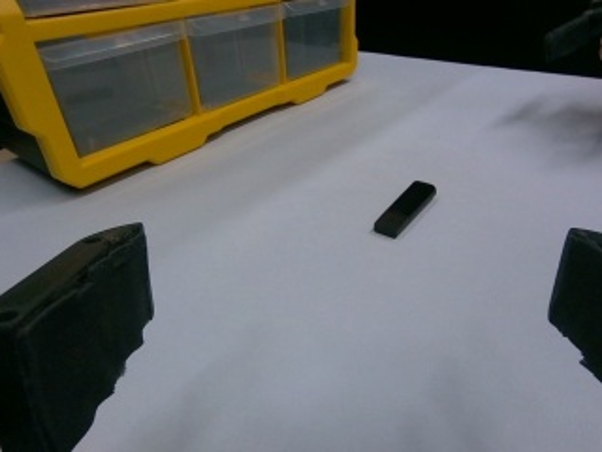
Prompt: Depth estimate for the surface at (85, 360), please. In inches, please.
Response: About 2.9 inches from the camera.

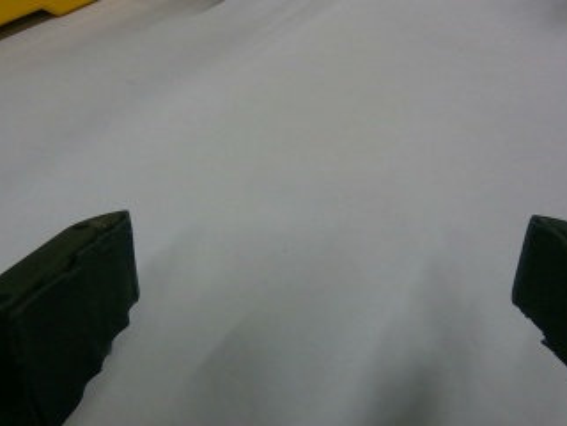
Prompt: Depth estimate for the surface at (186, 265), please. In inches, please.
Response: About 5.3 inches from the camera.

